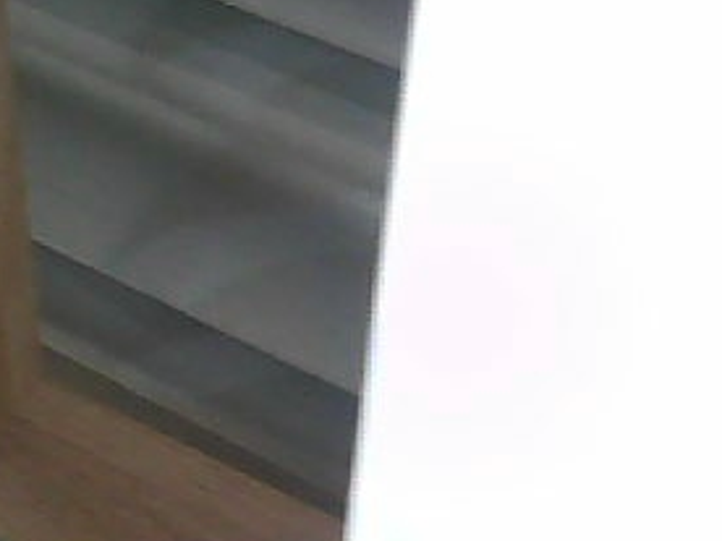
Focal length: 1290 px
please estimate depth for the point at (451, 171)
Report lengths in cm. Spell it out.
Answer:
nine centimetres
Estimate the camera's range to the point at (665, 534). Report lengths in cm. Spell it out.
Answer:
eight centimetres
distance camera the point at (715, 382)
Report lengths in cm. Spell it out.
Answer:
eight centimetres
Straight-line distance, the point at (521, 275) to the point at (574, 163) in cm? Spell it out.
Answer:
one centimetre
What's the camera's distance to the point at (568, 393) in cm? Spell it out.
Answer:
nine centimetres
